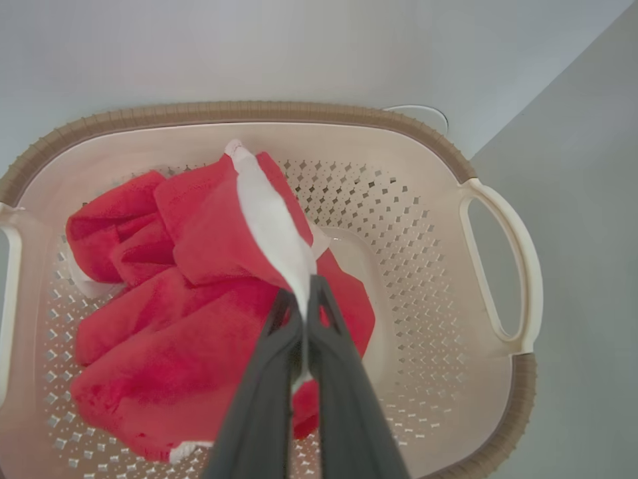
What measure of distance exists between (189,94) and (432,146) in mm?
159

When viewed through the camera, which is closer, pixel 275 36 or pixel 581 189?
pixel 275 36

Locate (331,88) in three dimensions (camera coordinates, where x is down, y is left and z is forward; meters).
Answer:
(-0.102, -0.009, 0.224)

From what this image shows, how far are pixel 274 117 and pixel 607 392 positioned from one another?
49.8 cm

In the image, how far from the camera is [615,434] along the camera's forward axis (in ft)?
1.211

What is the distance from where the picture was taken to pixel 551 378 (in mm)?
376

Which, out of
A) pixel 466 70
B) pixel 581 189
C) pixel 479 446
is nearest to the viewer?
pixel 479 446

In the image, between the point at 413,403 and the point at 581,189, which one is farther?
the point at 581,189

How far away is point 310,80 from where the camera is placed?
0.214m

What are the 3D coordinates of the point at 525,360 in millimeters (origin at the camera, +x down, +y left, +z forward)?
(63, -108, 168)

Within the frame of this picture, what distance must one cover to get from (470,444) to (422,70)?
0.231 m

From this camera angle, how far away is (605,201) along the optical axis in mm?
495

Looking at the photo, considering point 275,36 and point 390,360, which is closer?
point 275,36

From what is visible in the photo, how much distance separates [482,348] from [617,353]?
37.3 cm

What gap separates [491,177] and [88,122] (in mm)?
467

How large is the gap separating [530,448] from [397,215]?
30.7 cm

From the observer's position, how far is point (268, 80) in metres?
0.207

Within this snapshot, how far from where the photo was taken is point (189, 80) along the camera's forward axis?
193 millimetres

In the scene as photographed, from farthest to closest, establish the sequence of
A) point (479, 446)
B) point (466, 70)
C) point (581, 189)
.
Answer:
point (581, 189) > point (466, 70) > point (479, 446)

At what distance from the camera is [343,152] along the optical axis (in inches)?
9.79

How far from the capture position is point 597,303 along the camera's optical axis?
434 mm

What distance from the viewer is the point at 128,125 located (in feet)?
0.672

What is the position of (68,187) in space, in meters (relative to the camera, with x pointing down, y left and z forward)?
(-0.035, 0.170, 0.213)
